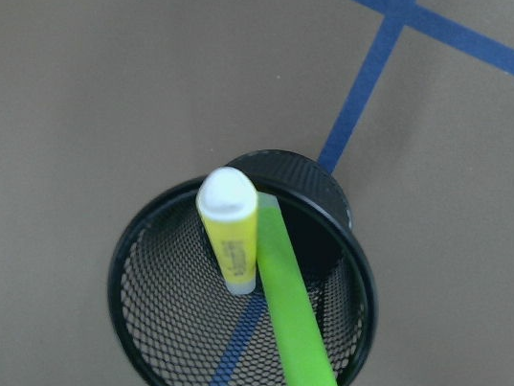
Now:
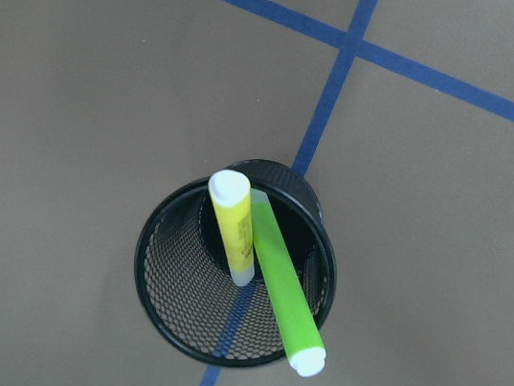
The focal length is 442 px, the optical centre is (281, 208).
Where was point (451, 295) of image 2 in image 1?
[503, 327]
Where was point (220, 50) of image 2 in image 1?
[235, 12]
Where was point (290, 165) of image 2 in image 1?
[315, 158]
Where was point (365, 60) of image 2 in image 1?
[416, 31]
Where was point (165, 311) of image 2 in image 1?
[146, 341]
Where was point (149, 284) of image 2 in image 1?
[127, 306]
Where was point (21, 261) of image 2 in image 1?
out of view
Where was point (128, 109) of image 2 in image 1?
[121, 82]
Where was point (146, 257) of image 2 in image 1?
[125, 271]
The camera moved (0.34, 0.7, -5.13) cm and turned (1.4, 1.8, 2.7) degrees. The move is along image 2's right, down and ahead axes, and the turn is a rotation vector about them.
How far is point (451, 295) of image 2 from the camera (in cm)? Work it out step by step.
In image 1: (503, 327)
Lens distortion: small
Without the rotation = (503, 327) rotated by (-1.4, -1.8, -2.7) degrees = (493, 327)
Shift in x = 493 - 451 = 42 px
Pixels from centre = 493 - 281 = 212 px
Depth = (focal length * move right - pixels from centre * move ahead) / shift = (442 * 0.34 - 212 * (-5.13)) / 42 = (150.28 - (-1087.56)) / 42 = 1237.84 / 42 = 29.5 cm
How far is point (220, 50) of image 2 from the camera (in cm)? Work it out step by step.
In image 1: (235, 12)
Lens distortion: small
Without the rotation = (235, 12) rotated by (-1.4, -1.8, -2.7) degrees = (213, 27)
Shift in y = 27 - 50 = -23 px
Pixels from centre = 27 - 208 = -181 px
Depth = (focal length * move down - pixels from centre * move ahead) / shift = (442 * 0.7 - (-181) * (-5.13)) / (-23) = (309.4 - 928.53) / (-23) = -619.13 / (-23) = 26.9 cm
